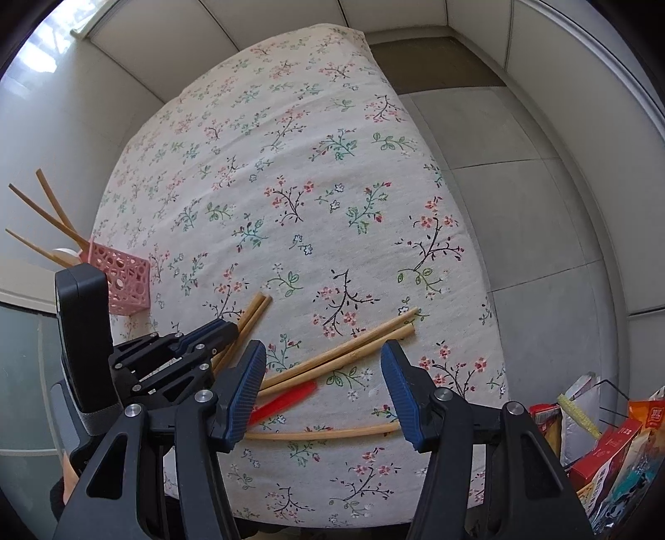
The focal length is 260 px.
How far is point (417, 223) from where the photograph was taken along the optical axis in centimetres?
19.8

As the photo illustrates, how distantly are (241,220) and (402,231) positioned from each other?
165mm

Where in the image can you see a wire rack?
(615,436)

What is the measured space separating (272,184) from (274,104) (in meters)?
0.150

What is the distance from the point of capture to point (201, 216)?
10.96 inches

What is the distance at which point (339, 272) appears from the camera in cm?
21.4

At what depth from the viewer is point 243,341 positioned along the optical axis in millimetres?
230

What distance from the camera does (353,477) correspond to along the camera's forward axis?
0.575 feet

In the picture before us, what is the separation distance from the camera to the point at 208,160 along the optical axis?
0.305m

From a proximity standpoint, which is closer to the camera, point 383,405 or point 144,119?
point 383,405

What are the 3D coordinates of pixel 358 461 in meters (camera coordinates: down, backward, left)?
(0.156, -0.178, -0.029)

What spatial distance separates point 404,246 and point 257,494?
292 millimetres

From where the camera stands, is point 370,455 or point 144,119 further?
point 144,119

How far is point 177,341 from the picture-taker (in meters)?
0.188

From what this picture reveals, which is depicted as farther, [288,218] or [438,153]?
[438,153]

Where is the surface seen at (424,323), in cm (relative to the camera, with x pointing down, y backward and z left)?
(3.3, -18.5, -7.7)

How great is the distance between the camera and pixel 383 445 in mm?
175

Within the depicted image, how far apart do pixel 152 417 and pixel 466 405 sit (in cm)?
10.8
